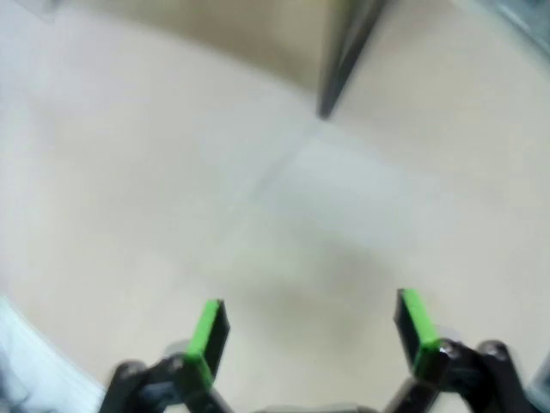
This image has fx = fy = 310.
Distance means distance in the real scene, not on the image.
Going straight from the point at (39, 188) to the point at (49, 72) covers 15 centimeters.
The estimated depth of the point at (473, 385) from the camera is 8 centimeters.
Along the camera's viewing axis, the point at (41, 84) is 29 centimeters out.
